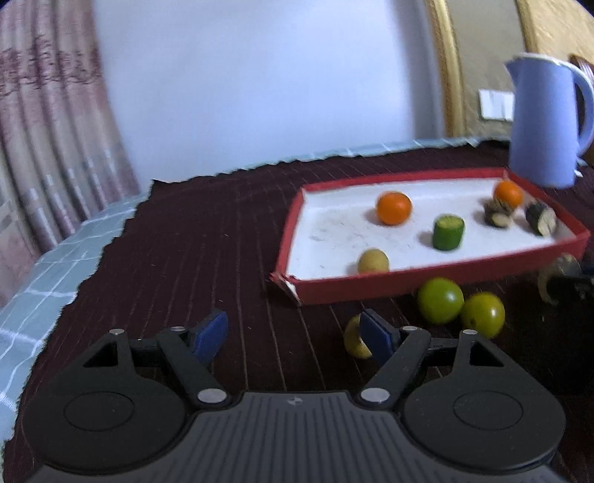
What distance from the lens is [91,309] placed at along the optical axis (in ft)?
0.888

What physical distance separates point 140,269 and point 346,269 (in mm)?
267

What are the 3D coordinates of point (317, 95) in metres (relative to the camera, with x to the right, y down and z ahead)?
(0.074, -0.493, 0.809)

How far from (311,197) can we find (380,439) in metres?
0.333

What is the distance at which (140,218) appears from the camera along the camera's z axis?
0.505m

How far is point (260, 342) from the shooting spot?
0.202 metres

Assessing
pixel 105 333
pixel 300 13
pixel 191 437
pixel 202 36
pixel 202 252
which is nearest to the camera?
pixel 191 437

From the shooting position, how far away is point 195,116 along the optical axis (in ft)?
2.927

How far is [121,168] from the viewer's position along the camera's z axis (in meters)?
1.016

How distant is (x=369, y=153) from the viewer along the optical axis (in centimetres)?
60.6

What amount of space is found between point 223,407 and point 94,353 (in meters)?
0.052

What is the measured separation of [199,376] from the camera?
2.68 inches

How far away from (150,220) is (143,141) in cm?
70.3

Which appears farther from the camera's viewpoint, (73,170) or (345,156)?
(73,170)

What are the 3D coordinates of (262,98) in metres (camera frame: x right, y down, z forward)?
(-0.108, -0.499, 0.836)

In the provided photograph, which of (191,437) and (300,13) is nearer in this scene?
(191,437)

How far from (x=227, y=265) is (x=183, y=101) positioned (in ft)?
2.810

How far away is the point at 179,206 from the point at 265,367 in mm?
429

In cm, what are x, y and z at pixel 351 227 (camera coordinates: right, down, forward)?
(6.6, -2.3, 31.8)

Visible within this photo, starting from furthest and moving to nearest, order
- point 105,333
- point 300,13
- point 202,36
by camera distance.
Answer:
1. point 202,36
2. point 300,13
3. point 105,333

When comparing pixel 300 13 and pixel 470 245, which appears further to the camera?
pixel 300 13

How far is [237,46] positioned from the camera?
2.425 feet

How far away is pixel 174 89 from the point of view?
0.838 meters
